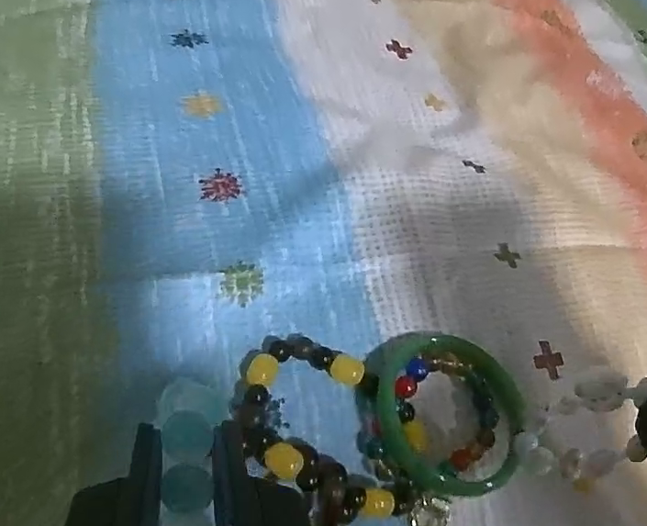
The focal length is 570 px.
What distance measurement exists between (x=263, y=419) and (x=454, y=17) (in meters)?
0.336

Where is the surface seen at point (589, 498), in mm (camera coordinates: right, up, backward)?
(130, -103, -227)

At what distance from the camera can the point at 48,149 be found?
0.842ft

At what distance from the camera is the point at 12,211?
0.234 m

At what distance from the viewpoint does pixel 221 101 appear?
0.976 ft

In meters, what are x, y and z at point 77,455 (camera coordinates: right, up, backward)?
(-0.090, -0.072, -0.187)

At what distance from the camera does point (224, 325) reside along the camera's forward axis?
0.230m

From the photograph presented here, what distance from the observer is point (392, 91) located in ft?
1.090

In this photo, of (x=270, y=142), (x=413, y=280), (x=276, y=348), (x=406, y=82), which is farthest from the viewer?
(x=406, y=82)

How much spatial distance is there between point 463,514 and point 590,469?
0.073 m

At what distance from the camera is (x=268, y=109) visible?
0.301 m

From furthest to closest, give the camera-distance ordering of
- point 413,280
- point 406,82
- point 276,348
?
point 406,82 → point 413,280 → point 276,348

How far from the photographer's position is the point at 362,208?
27.5cm

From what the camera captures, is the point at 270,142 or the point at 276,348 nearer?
the point at 276,348

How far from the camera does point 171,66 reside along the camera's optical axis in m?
0.305

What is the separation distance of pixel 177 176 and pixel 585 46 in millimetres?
387

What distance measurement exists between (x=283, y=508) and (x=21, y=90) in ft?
0.923

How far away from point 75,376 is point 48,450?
0.032 metres

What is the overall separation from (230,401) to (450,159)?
0.595ft

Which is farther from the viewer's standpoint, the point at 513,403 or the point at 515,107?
the point at 515,107

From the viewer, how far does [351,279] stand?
255mm

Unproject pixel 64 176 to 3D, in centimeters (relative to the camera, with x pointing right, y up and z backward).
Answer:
(-12.3, 4.4, -25.1)

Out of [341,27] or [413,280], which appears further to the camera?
[341,27]
